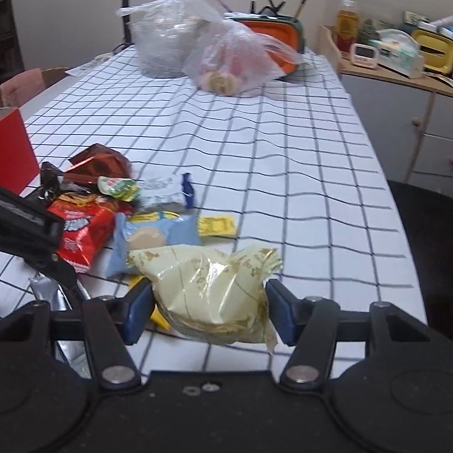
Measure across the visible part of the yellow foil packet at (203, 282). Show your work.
Physical span ≈ 4.1 cm
Edge pixels: (200, 338), (205, 247)
Span in the image = √((205 - 200)² + (338 - 247)²) = 91 px
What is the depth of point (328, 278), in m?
0.264
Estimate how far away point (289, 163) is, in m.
0.402
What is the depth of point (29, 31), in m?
1.025
